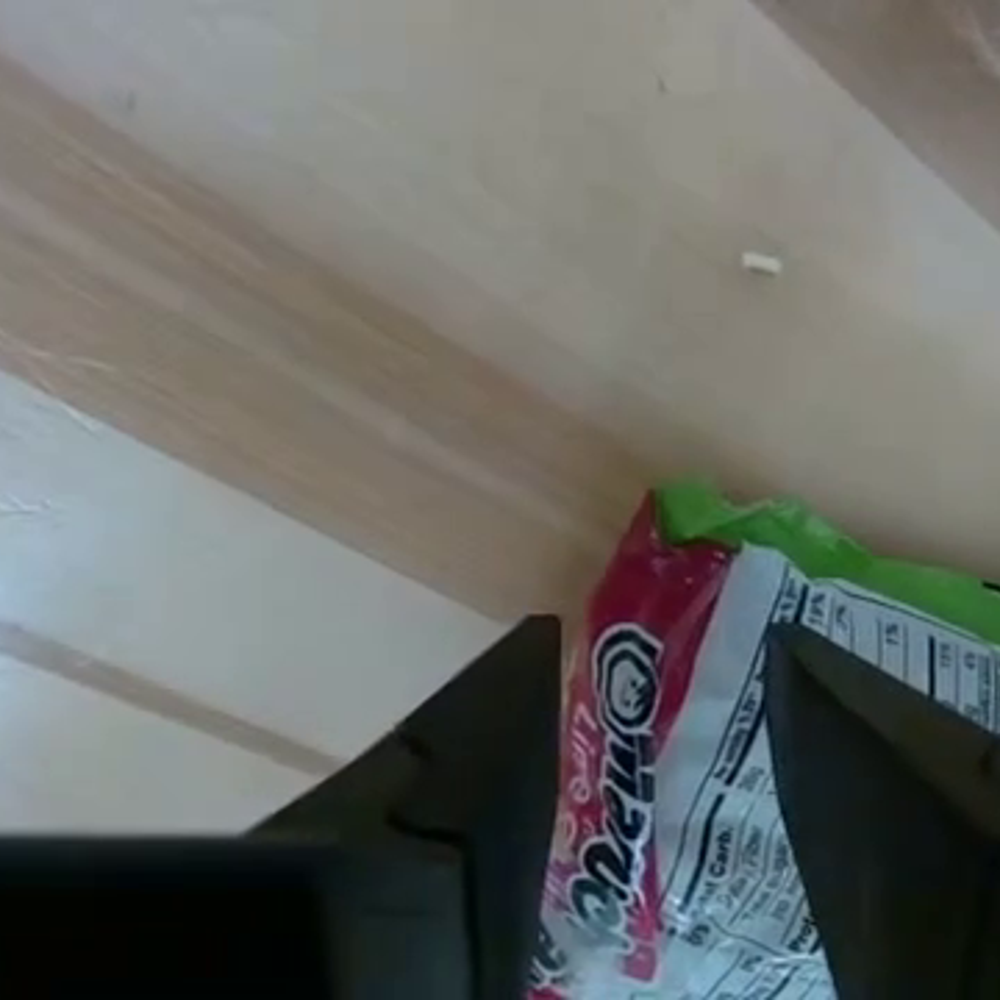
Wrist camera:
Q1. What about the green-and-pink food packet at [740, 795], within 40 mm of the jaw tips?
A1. Yes

